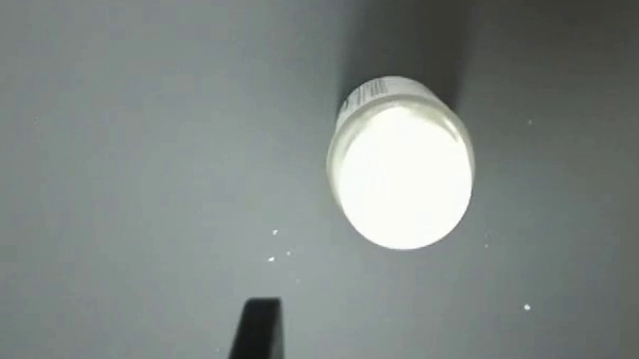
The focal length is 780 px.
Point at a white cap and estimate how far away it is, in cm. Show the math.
Pixel: (402, 154)
Opposite edges: (328, 163), (473, 163)
Span in pixels = 473 - 328 = 145 px
Physical span ≈ 4.5 cm
Depth = focal length * physical span / span in pixels = 780 * 4.5 / 145 = 24.2 cm
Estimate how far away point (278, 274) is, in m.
0.366
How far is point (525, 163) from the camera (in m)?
0.351
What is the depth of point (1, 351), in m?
0.377
